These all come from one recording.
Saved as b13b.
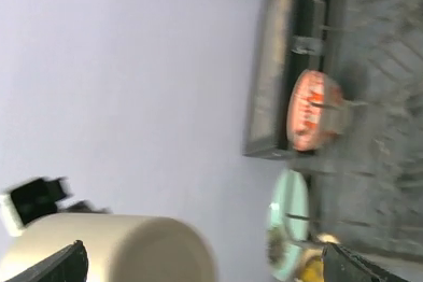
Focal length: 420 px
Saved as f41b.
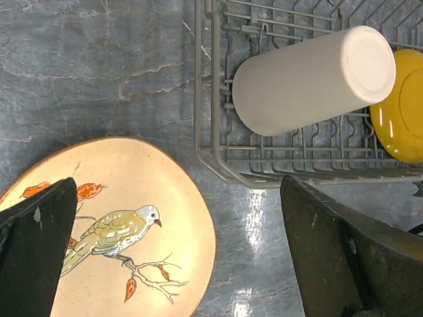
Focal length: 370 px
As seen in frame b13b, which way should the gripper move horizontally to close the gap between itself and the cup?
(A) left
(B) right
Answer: A
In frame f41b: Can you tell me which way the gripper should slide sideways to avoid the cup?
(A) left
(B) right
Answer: A
